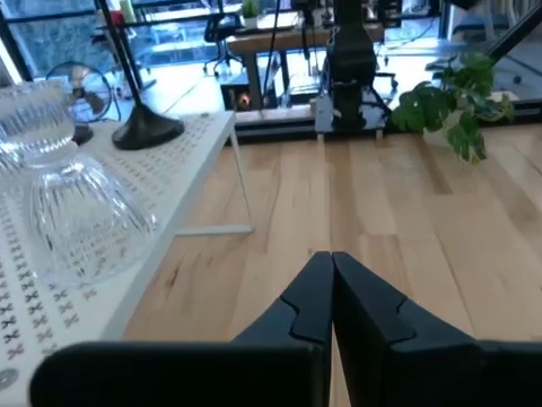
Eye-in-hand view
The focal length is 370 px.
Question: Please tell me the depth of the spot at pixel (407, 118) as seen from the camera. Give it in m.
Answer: 0.560

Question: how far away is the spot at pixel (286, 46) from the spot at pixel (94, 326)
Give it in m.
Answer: 1.810

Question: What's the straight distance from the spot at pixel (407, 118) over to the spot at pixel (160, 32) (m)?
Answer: 4.459

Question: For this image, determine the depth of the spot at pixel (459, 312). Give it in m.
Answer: 0.331

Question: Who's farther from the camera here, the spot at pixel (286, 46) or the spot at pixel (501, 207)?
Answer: spot at pixel (286, 46)

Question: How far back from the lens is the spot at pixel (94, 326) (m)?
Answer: 0.173

